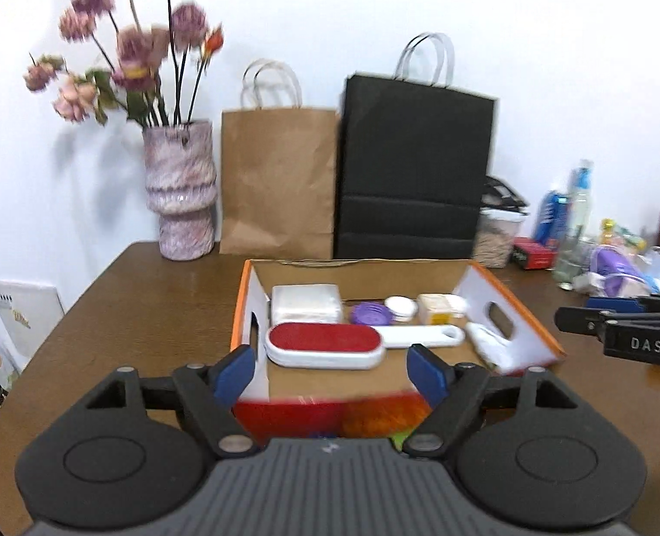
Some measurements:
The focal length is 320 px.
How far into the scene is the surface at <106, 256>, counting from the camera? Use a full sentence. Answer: The range from the camera to the surface at <106, 256> is 65.5 cm.
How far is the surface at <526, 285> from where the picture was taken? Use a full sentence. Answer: The distance from the camera to the surface at <526, 285> comes out to 55.2 cm.
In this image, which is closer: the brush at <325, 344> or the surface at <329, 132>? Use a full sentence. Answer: Of the brush at <325, 344> and the surface at <329, 132>, the camera is closer to the brush at <325, 344>.
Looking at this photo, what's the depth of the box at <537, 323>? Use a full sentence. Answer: The box at <537, 323> lies at roughly 31.9 cm from the camera.
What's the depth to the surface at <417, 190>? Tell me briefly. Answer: The surface at <417, 190> sits 51.6 cm from the camera.
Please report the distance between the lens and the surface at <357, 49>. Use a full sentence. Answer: The distance between the lens and the surface at <357, 49> is 49.2 cm.
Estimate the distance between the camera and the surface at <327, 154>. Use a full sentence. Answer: The camera is separated from the surface at <327, 154> by 52.2 cm.
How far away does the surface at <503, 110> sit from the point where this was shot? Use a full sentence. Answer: The estimated depth of the surface at <503, 110> from the camera is 55.1 cm.
